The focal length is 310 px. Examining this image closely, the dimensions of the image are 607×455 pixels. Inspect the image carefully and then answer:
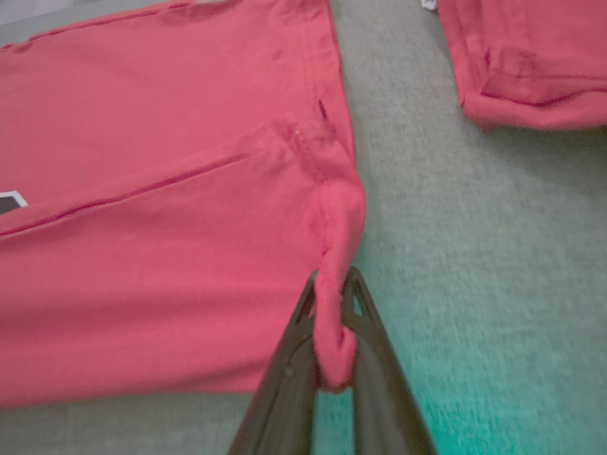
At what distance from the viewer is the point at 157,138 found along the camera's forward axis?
6.08 inches

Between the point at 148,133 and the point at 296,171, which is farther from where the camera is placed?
the point at 148,133

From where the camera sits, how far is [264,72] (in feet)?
0.538

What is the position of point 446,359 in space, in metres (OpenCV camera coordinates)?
(0.044, 0.041, 0.090)

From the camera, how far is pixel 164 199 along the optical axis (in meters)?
0.128

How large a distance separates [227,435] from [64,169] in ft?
0.461

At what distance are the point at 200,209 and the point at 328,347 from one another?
7.9 centimetres

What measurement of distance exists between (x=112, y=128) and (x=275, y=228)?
10.8 centimetres

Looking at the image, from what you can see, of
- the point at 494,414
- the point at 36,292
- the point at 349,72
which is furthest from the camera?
the point at 349,72

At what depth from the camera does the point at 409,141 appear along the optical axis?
0.430 ft

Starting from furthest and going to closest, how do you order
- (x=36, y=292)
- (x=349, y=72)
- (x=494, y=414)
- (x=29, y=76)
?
(x=29, y=76) > (x=349, y=72) > (x=36, y=292) > (x=494, y=414)

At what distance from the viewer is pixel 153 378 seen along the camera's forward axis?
9.9 centimetres

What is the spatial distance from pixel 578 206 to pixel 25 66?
30.7 cm

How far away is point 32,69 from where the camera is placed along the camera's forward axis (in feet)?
0.671

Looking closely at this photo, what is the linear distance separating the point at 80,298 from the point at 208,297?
0.047 metres

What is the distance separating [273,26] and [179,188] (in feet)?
0.377

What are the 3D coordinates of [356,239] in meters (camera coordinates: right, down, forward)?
(0.018, 0.004, 0.103)

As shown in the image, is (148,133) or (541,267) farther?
(148,133)

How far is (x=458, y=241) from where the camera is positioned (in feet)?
0.352

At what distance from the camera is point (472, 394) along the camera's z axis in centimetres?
8.5

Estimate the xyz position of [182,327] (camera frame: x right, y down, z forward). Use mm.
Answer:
(-41, 34, 106)

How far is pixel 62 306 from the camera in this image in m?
0.114
